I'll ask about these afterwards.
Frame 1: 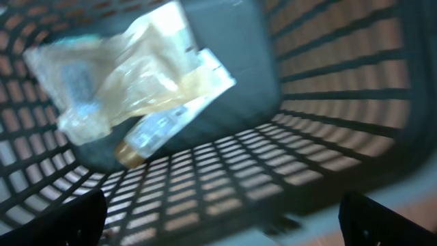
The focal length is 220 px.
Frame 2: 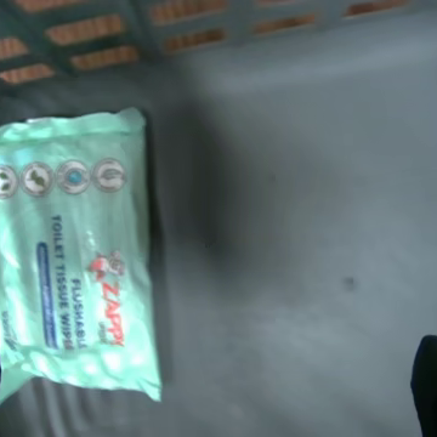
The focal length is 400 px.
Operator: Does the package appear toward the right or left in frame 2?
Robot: left
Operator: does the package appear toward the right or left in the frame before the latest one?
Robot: left
